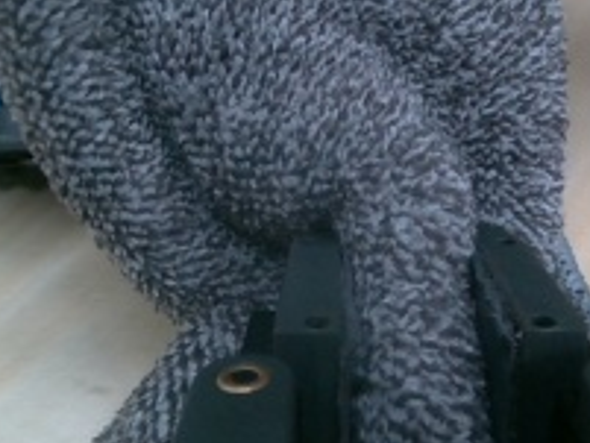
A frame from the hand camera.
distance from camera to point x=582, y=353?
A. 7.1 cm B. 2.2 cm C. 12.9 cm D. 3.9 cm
A

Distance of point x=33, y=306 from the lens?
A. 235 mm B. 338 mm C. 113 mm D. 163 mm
D

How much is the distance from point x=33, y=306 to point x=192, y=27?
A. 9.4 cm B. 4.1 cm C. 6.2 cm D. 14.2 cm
A

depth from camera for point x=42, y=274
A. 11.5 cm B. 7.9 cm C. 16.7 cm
C

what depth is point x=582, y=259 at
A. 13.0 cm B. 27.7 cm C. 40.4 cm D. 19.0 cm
D

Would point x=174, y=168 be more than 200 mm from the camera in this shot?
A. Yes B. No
B

